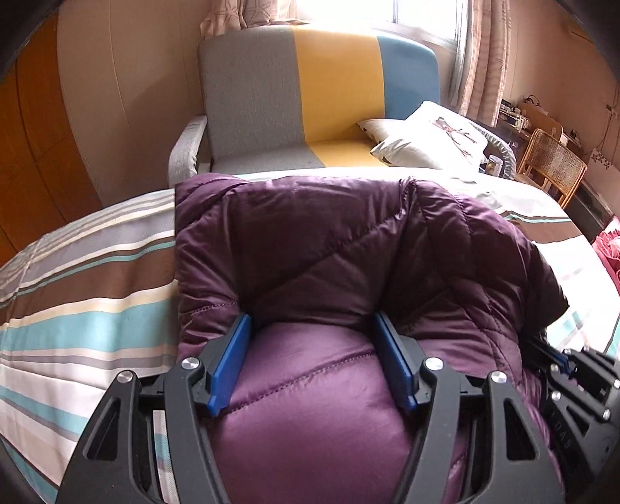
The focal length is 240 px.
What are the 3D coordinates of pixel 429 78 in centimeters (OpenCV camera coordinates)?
(60.7, -91.0, 82.1)

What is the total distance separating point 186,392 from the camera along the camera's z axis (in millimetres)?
59

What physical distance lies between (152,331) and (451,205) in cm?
20.7

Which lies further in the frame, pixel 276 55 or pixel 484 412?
pixel 276 55

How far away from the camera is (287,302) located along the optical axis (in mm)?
116

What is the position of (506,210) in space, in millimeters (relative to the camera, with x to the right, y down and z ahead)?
(319, -80, 281)

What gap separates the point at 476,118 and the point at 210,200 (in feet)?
5.70

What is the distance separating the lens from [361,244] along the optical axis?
0.12 meters

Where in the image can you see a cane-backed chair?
(552, 165)

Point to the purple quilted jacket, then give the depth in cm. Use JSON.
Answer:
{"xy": [341, 248], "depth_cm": 11.7}

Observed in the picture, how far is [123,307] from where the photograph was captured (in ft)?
0.49

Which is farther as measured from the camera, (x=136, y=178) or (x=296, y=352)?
(x=136, y=178)

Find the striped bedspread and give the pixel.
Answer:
(89,306)

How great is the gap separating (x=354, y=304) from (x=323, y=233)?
0.04 metres

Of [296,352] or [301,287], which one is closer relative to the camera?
[296,352]

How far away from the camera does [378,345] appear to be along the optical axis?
99mm

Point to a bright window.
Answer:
(422, 17)

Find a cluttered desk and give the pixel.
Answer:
(519, 116)

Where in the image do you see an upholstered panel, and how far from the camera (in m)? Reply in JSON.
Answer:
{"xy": [318, 89], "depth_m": 0.776}

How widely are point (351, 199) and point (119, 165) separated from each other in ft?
5.09

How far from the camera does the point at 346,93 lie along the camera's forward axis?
2.643ft

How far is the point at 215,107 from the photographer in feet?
2.38

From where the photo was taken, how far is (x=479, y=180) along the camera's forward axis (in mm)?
341
